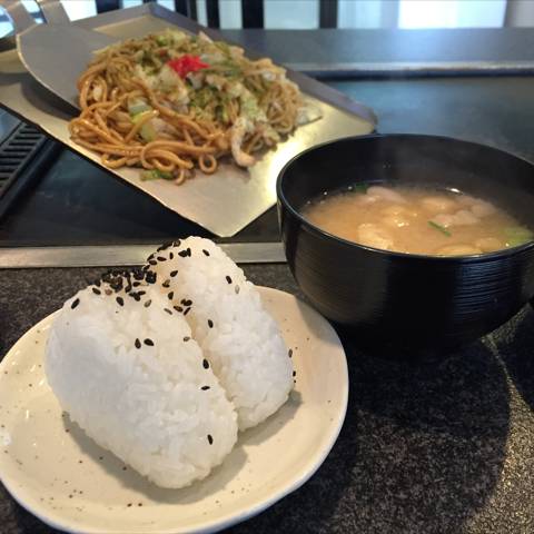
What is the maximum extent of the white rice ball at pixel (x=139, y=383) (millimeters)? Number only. 83
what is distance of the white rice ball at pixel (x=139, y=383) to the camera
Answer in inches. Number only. 13.7
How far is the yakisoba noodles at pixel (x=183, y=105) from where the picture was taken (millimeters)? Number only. 627
